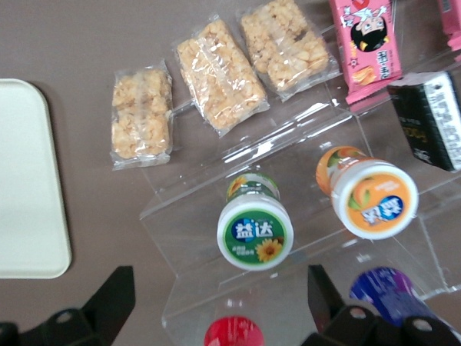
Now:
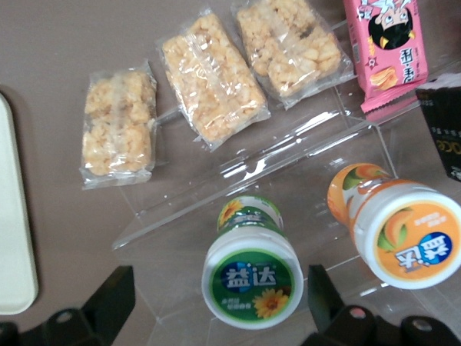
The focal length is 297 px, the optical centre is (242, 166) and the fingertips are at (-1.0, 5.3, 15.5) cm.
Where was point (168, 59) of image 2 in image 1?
[182, 59]
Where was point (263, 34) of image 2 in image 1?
[263, 38]
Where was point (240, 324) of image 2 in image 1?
[246, 266]
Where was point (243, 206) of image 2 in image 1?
[247, 181]
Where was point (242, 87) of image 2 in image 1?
[245, 83]
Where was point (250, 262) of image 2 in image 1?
[253, 219]
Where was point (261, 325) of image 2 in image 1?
[262, 267]
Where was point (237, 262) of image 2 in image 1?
[244, 218]
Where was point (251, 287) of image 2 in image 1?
[254, 237]
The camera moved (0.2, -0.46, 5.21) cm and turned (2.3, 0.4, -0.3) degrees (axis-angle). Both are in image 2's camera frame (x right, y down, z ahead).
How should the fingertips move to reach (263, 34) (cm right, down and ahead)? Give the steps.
In image 1: (263, 38)
Lens distortion: small
With the camera's turn undone = (263, 38) rotated by (-2.3, -0.4, 0.3) degrees = (261, 52)
Shift in y = 52 − 34 = 18 px
Pixels from centre = 52 − 166 = -114 px
Depth = (focal length × move down − pixels from centre × move ahead) ÷ shift = (297 × (-0.46) − (-114) × 5.21) ÷ 18 = (-136.62 − (-593.94)) ÷ 18 = 457.32 ÷ 18 = 25.4 cm
Right of the camera = (x − centre x) × depth ÷ focal length = (263 − 242) × 25.4 ÷ 297 = 1.8 cm
Down from the camera = (y − centre y) × depth ÷ focal length = (34 − 166) × 25.4 ÷ 297 = -11.3 cm
From the fingertips = (right, down, depth) − fingertips = (1.8, -11.3, 25.4) − (-1.0, 5.3, 15.5) = (2.8, -16.6, 9.9) cm
Would closing now pinch that exact spot? no
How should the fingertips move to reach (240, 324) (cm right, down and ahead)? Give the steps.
In image 1: (246, 266)
Lens distortion: small
With the camera's turn undone = (246, 266) rotated by (-2.3, -0.4, 0.3) degrees = (243, 279)
Shift in y = 279 − 324 = -45 px
Pixels from centre = 279 − 166 = 113 px
Depth = (focal length × move down − pixels from centre × move ahead) ÷ shift = (297 × (-0.46) − 113 × 5.21) ÷ (-45) = (-136.62 − 588.73) ÷ (-45) = -725.35 ÷ (-45) = 16.1 cm
Right of the camera = (x − centre x) × depth ÷ focal length = (240 − 242) × 16.1 ÷ 297 = -0.1 cm
Down from the camera = (y − centre y) × depth ÷ focal length = (324 − 166) × 16.1 ÷ 297 = 8.6 cm
From the fingertips = (right, down, depth) − fingertips = (-0.1, 8.6, 16.1) − (-1.0, 5.3, 15.5) = (0.9, 3.3, 0.6) cm
Would closing now pinch that exact spot? no
